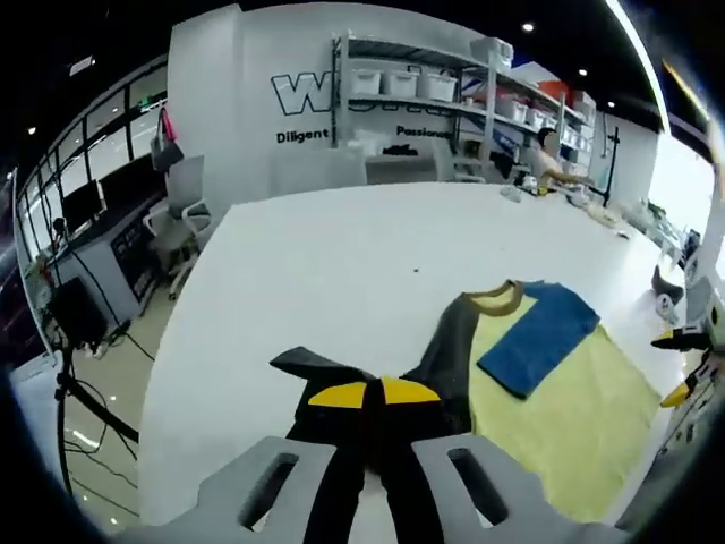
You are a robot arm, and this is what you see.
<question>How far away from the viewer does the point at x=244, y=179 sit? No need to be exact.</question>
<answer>208 centimeters.</answer>
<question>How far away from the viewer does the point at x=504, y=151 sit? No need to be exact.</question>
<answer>275 centimeters.</answer>
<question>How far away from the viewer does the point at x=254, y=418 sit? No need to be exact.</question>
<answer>21 centimeters.</answer>
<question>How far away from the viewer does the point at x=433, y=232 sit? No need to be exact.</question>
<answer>58 centimeters.</answer>
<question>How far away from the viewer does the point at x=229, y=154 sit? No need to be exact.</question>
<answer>185 centimeters.</answer>
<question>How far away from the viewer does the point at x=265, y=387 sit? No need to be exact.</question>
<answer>25 centimeters.</answer>
